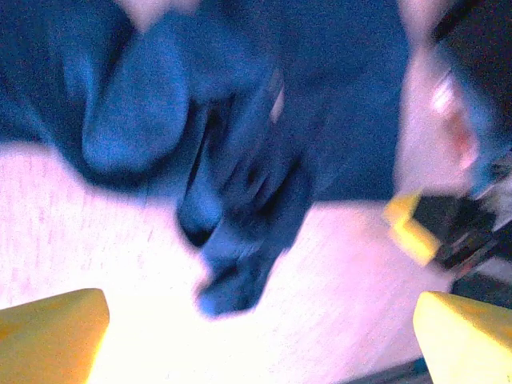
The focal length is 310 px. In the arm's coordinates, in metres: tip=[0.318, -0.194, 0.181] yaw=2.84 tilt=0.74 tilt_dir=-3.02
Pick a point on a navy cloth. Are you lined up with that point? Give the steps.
Navy cloth: pixel (158, 112)
Spot straight below the gripper: (113, 205)
Gap right in the image ≈ 0.016 m
Gap up in the image ≈ 0.063 m
Image right, in the arm's axes = (cos(yaw), sin(yaw)) = (cos(2.84), sin(2.84)) = (-0.955, 0.297)
Image up, in the arm's axes = (-sin(yaw), cos(yaw)) = (-0.297, -0.955)
Move = gap right × image right + gap up × image up = 0.016 × (-0.955, 0.297) + 0.063 × (-0.297, -0.955) = (-0.034, -0.055) m
Target = tip + move = (0.318, -0.194) + (-0.034, -0.055) = (0.284, -0.249) m
Length of the move = √((-0.034)² + (-0.055)²) = 0.065 m
Lined up (within 0.02 m)? 0.065 ≥ 0.02, so no
